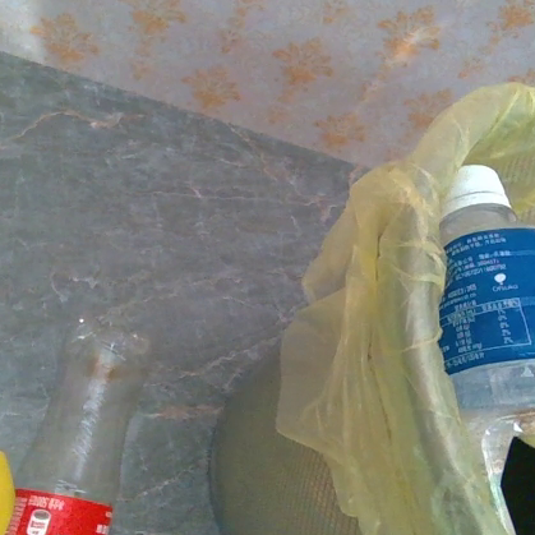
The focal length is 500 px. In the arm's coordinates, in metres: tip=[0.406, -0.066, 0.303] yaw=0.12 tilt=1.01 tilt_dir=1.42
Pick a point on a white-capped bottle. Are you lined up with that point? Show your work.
White-capped bottle: pixel (526, 342)
Where the gripper would land if lowered vertically: (98, 522)
Error right in the image ~ 0.098 m
Error up in the image ~ 0.043 m
Image right, in the arm's axes = (cos(yaw), sin(yaw)) = (cos(0.12), sin(0.12)) = (0.993, 0.120)
Image up, in the arm's axes = (-sin(yaw), cos(yaw)) = (-0.120, 0.993)
Move = error right * image right + error up * image up = 0.098 * (0.993, 0.120) + 0.043 * (-0.120, 0.993) = (0.092, 0.054) m
Target = tip + move = (0.406, -0.066) + (0.092, 0.054) = (0.498, -0.012) m
Distance to move = sqrt(0.092**2 + 0.054**2) = 0.107 m
Lined up (within 0.02 m)? 0.107 >= 0.02, so no
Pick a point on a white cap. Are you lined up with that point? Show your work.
White cap: pixel (478, 185)
Where the gripper would land if lowered vertically: (98, 522)
Error right in the image ~ 0.103 m
Error up in the image ~ 0.111 m
Image right, in the arm's axes = (cos(yaw), sin(yaw)) = (cos(0.12), sin(0.12)) = (0.993, 0.120)
Image up, in the arm's axes = (-sin(yaw), cos(yaw)) = (-0.120, 0.993)
Move = error right * image right + error up * image up = 0.103 * (0.993, 0.120) + 0.111 * (-0.120, 0.993) = (0.089, 0.123) m
Target = tip + move = (0.406, -0.066) + (0.089, 0.123) = (0.495, 0.057) m
Distance to move = sqrt(0.089**2 + 0.123**2) = 0.152 m
Lined up (within 0.02 m)? 0.152 >= 0.02, so no
